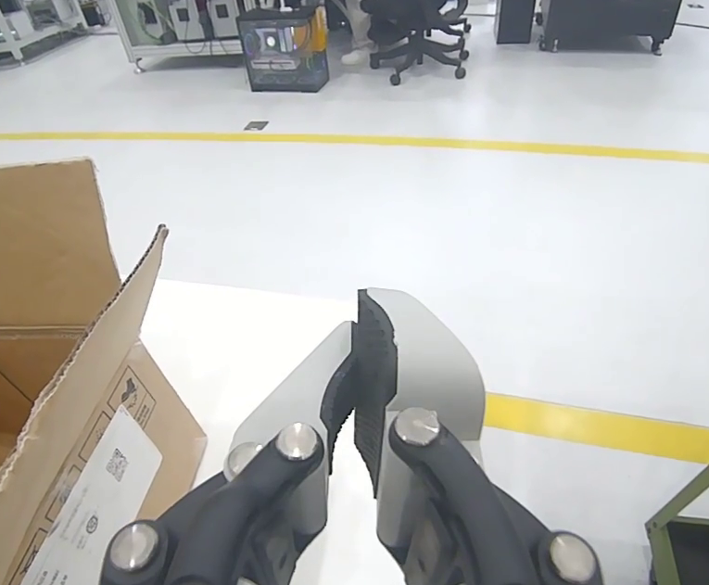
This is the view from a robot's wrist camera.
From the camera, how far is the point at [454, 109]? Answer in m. Approximately 2.49m
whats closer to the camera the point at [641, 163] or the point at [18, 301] The point at [18, 301]
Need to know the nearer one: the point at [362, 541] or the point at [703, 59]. The point at [362, 541]
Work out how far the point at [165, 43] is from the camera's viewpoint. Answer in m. Approximately 3.42m
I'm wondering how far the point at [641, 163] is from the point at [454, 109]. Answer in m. Approximately 1.03m
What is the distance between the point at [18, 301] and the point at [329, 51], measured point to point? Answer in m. Approximately 3.49m
